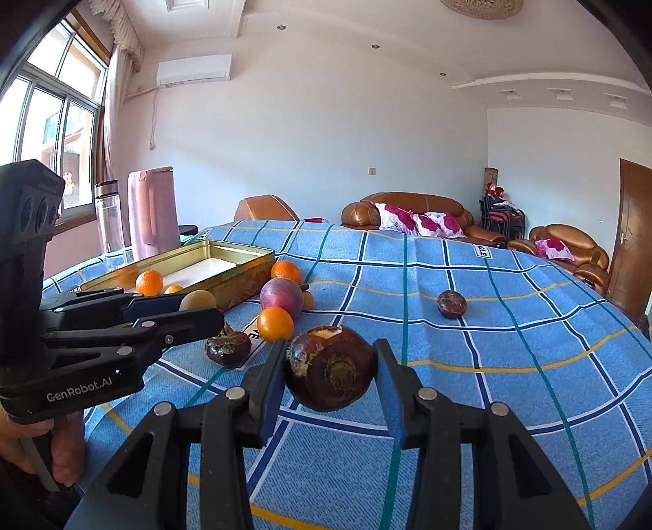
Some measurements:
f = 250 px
Query: Say whether the surface at [303, 350] is located less than 3 in from the camera that shot this.
A: Yes
B: No
Result: B: No
Query: Give me the depth of the cloth @ [272, 367].
A: 1 in
B: 8 in
C: 4 in
D: 2 in
Result: C: 4 in
Query: Compare the depth of the surface at [460, 420] and the pink jug @ [151, 211]. Which is farther?
A: the pink jug @ [151, 211]
B: the surface at [460, 420]
Result: A: the pink jug @ [151, 211]
Query: Quick one: depth of the surface at [331, 103]?
A: 205 in
B: 451 in
C: 93 in
D: 991 in
Result: C: 93 in
Query: Which lies at a shorter distance from the camera: the surface at [150, 114] or the surface at [352, 94]?
A: the surface at [150, 114]
B: the surface at [352, 94]
Result: A: the surface at [150, 114]
